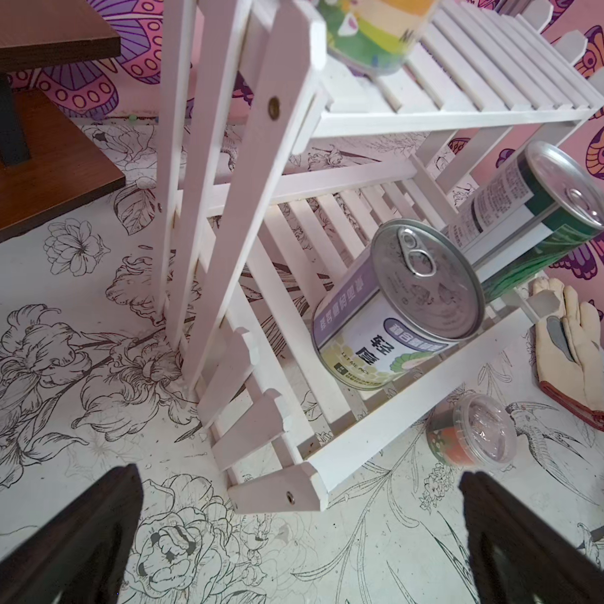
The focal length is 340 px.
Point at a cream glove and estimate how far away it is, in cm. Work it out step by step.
Location: (566, 332)
Endpoints: (560, 280), (577, 416)
Apparent span = √((577 - 560)² + (416 - 280)²) = 137 px
Real span ≈ 23.9 cm
Depth = focal length × real span / apparent span = 340 × 23.9 / 137 = 59.3 cm
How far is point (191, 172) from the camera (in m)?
0.172
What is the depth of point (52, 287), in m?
0.313
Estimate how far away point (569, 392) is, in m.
0.499
